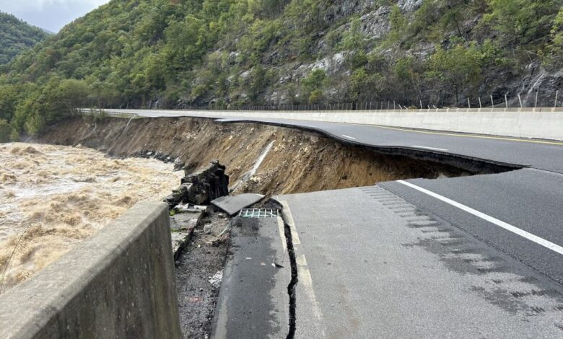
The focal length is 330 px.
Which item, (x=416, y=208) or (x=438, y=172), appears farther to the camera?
(x=438, y=172)

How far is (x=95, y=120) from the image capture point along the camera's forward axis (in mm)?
62781

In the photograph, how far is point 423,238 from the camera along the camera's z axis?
14.5 ft

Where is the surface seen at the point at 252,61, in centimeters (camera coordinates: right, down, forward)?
(-622, -2296, 7006)

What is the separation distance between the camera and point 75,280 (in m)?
1.37

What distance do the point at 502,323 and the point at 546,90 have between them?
30.9m

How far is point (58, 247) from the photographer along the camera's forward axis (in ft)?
46.2

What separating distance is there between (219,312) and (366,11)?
6340 cm

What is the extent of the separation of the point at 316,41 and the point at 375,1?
12001mm

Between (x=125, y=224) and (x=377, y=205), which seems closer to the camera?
(x=125, y=224)

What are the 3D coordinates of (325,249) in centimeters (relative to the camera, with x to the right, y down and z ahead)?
(58, 105, 434)

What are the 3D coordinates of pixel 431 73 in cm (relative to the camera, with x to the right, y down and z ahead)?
(1555, -988, 3403)

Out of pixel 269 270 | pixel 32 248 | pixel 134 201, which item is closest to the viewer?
pixel 269 270

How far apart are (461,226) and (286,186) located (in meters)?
10.9

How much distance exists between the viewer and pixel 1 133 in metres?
72.6

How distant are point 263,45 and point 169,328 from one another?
73.8 m

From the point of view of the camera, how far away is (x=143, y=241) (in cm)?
192

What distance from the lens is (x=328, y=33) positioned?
5888cm

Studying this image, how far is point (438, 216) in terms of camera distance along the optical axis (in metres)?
5.04

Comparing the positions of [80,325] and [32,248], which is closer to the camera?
[80,325]

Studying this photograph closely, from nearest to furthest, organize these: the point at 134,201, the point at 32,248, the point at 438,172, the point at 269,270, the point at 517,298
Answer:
the point at 517,298 < the point at 269,270 < the point at 438,172 < the point at 32,248 < the point at 134,201

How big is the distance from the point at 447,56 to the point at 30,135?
258 ft

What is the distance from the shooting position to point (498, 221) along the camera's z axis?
4582 mm
